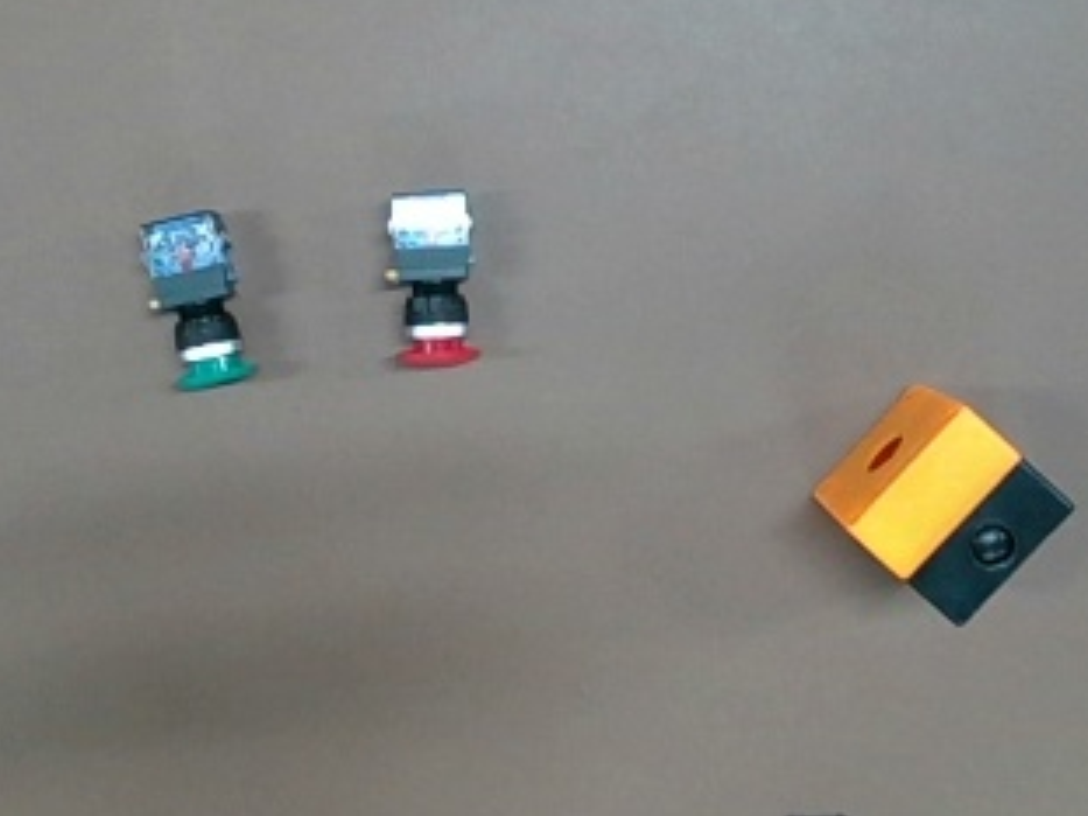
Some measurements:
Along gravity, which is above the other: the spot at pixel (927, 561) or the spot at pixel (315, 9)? It's the spot at pixel (927, 561).
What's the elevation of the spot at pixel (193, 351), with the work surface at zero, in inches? It's 1 in up.
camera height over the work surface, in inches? The camera is at 25 in.
